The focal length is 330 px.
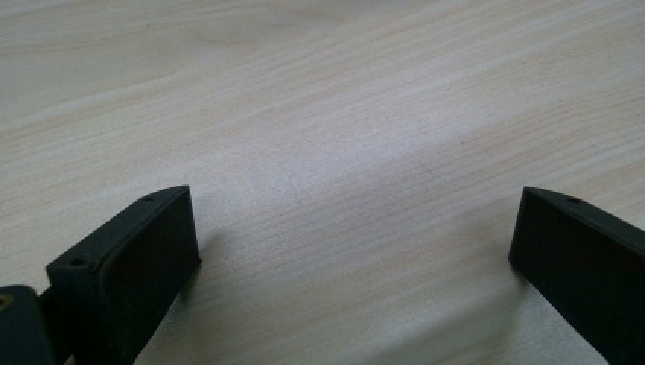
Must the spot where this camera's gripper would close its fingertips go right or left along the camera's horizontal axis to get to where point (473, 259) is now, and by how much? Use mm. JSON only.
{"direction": "right", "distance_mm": 39}

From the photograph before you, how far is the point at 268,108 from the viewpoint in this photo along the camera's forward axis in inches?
4.99

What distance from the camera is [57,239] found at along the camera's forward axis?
0.356 ft

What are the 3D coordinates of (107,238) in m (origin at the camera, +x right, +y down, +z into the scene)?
(-0.041, 0.010, 0.062)

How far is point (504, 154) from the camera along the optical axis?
0.117 metres

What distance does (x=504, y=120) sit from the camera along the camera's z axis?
12.3 cm

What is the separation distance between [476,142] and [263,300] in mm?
91

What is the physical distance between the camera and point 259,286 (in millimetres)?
103

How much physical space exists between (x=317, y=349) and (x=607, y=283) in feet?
0.237

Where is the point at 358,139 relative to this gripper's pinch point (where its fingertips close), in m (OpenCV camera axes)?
(0.003, -0.023, 0.007)

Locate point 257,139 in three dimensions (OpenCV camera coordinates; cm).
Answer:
(-2.4, -1.6, 12.1)

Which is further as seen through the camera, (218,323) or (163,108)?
(163,108)

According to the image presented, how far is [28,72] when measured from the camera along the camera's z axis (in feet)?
0.448

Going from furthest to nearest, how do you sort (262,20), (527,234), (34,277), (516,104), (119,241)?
(262,20)
(516,104)
(34,277)
(527,234)
(119,241)

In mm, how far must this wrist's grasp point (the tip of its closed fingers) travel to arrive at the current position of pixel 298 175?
21

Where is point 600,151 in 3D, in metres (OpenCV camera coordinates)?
(0.098, -0.011, 0.116)

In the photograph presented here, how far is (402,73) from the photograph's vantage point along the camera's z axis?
13.3 centimetres

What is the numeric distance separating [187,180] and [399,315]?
84mm

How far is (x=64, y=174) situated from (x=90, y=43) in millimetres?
64

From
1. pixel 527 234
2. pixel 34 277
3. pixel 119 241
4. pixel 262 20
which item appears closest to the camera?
pixel 119 241

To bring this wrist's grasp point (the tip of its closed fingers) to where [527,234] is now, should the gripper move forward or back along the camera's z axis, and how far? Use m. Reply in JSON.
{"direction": "back", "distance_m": 0.031}

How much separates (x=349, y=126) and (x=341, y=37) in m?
0.047

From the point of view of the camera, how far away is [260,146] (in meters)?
0.120

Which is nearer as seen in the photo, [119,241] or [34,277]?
[119,241]

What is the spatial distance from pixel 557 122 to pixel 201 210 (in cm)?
13.3

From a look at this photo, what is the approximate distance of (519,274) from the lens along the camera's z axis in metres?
0.104

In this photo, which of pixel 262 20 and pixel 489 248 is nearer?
pixel 489 248
